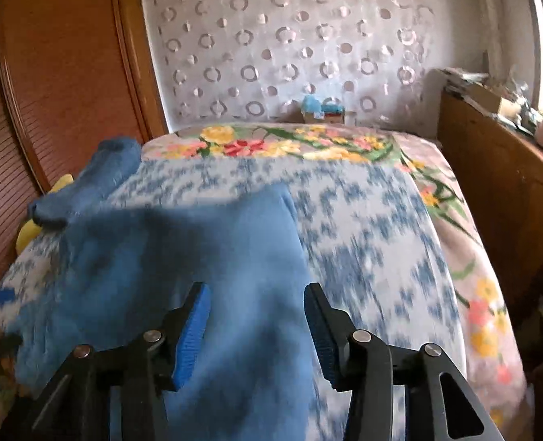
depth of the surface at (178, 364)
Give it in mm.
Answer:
64 mm
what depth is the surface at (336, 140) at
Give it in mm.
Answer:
1179 mm
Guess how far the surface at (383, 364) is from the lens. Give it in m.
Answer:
0.062 m
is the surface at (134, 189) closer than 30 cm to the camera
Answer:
No
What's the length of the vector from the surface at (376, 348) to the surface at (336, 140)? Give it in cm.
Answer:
122.6 cm
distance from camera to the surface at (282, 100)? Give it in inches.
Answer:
73.3 in
